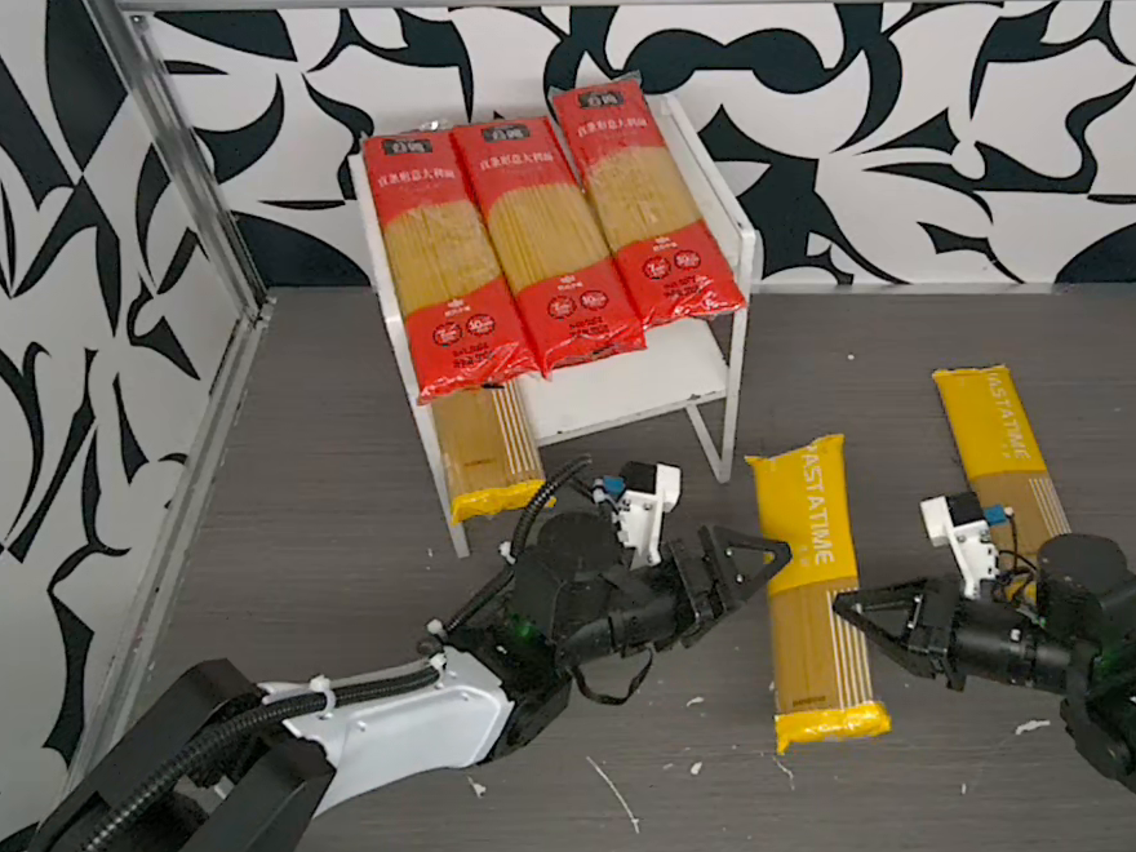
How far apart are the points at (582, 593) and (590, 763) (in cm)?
28.3
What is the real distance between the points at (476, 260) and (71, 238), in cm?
45.0
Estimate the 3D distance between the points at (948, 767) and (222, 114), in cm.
100.7
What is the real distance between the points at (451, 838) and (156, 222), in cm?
72.6
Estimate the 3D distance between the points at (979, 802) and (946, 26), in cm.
76.0
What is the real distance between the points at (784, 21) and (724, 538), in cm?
57.1
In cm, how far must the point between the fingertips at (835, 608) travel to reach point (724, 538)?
12.0
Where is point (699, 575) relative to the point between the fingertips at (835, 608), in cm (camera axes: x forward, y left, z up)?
-5.9, 11.2, 3.8
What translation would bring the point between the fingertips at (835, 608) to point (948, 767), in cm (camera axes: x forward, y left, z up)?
7.6, -11.2, -15.7
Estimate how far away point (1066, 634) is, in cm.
66.8
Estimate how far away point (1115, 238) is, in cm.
123.5
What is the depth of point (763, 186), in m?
1.17
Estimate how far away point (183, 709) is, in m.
0.47
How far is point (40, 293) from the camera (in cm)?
87.6
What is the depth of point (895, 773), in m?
0.86
